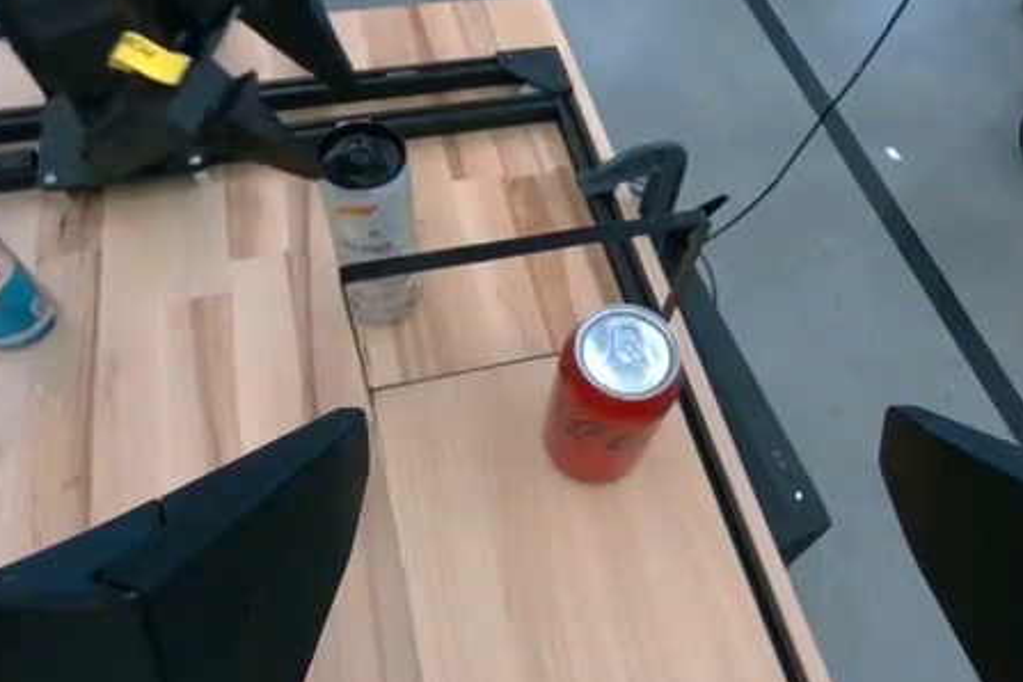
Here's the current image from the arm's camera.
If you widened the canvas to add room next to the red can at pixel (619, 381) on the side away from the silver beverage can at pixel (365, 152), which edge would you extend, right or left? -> Right
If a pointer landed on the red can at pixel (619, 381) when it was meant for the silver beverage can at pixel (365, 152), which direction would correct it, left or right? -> Left
